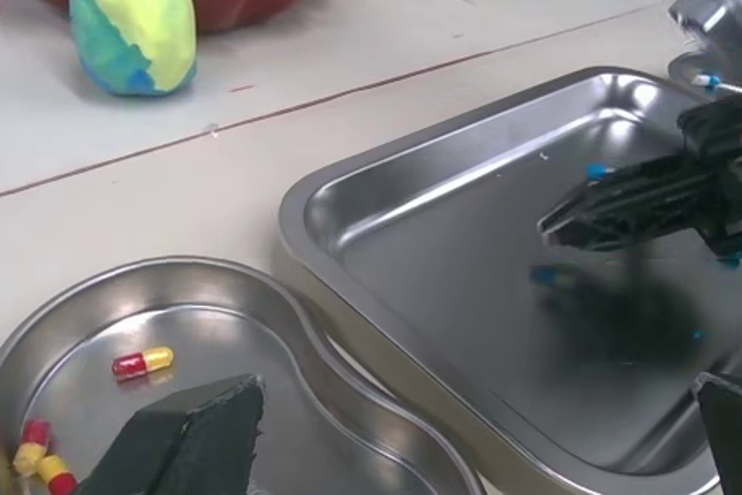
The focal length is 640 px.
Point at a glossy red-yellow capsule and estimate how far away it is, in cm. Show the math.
Pixel: (34, 440)
Endpoints: (23, 474), (42, 420)
Size in the image = sqrt((42 - 23)^2 + (474 - 420)^2) = 57 px
Physical size ≈ 1.8 cm
Depth = focal length * physical size / size in the image = 640 * 1.8 / 57 = 20.2 cm
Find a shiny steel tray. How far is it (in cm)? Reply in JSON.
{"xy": [416, 227], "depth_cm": 31.1}
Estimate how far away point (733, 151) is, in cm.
25.7
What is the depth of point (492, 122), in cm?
35.4
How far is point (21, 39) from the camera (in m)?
0.374
